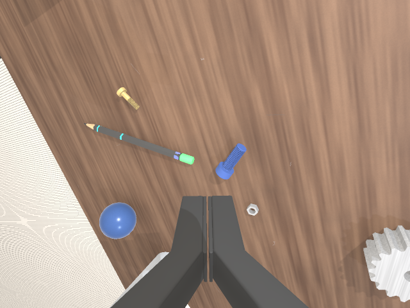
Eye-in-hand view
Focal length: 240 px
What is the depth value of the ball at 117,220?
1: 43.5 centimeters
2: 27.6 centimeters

2: 27.6 centimeters

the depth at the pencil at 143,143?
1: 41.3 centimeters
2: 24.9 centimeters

2: 24.9 centimeters

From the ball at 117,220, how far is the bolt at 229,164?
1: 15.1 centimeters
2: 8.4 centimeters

1: 15.1 centimeters

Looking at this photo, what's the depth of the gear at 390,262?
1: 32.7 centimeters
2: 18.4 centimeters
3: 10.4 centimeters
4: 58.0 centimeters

2: 18.4 centimeters

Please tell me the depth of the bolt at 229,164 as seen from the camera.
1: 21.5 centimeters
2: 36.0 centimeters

1: 21.5 centimeters

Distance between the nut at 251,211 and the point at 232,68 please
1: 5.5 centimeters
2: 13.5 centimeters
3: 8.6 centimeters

2: 13.5 centimeters

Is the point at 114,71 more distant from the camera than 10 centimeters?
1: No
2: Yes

2: Yes

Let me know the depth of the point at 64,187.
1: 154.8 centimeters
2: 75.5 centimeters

1: 154.8 centimeters

